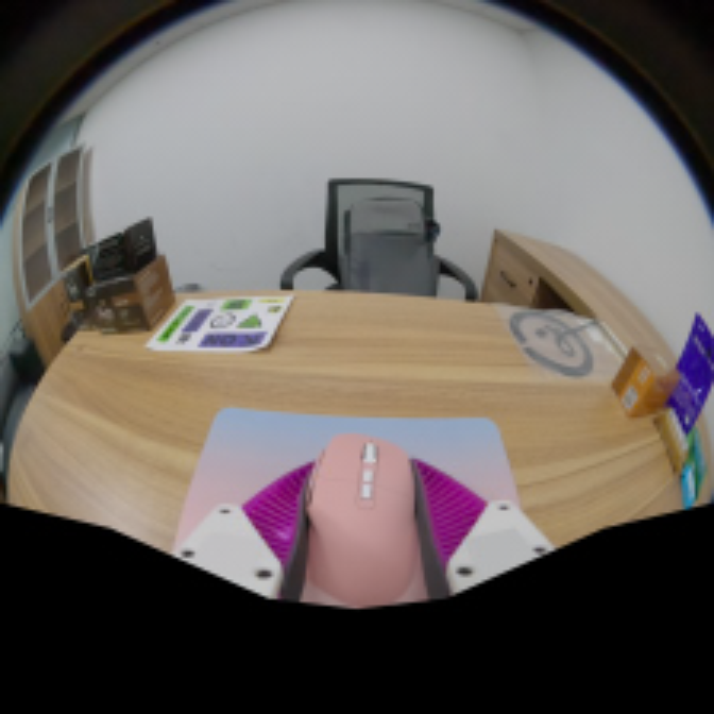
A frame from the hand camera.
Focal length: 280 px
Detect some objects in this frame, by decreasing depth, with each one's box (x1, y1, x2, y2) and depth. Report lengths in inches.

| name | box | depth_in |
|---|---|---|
| black mesh office chair | [280, 178, 478, 303] | 35.5 |
| wooden cabinet | [481, 230, 714, 465] | 29.9 |
| printed sticker sheet | [147, 296, 293, 354] | 14.2 |

